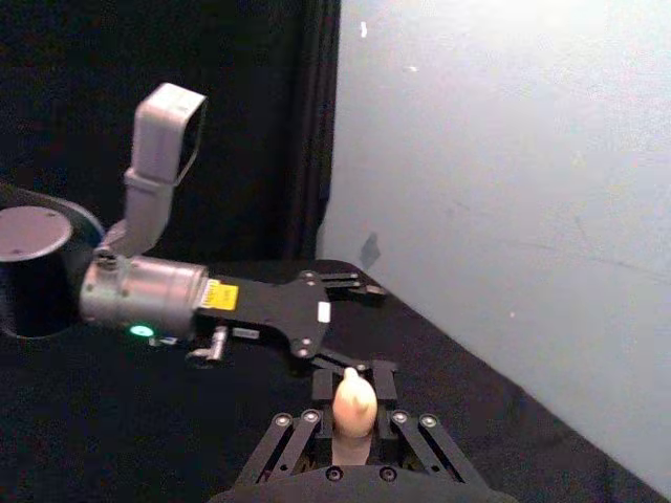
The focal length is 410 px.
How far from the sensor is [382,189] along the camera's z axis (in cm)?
74.9

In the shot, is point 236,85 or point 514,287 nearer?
point 514,287

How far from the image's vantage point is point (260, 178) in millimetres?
891

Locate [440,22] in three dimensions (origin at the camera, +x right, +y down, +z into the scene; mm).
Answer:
(157, -335, 598)

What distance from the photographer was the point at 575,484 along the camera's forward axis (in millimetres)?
354

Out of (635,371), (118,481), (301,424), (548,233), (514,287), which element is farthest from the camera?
(514,287)

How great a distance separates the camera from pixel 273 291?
1.050 ft

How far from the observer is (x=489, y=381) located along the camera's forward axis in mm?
489

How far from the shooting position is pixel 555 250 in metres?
0.450

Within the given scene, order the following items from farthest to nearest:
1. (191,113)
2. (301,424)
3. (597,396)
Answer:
(597,396) > (191,113) > (301,424)

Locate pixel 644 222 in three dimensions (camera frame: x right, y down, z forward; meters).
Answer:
(0.281, -0.026, 0.370)

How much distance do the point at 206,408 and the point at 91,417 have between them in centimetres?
9.9

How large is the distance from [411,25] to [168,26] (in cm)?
42.6

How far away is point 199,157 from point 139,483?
63.3 centimetres

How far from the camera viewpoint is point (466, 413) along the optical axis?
431 mm

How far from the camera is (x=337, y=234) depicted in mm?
914

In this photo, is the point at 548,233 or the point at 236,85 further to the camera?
the point at 236,85

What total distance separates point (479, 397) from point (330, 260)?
1.498 ft

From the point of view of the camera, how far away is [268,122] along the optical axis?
0.865 metres

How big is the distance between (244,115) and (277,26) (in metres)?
0.187

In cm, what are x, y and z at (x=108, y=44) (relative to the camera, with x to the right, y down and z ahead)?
(-38.1, -35.2, 69.3)

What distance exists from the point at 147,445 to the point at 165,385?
0.084 metres

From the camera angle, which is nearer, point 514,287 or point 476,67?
point 514,287
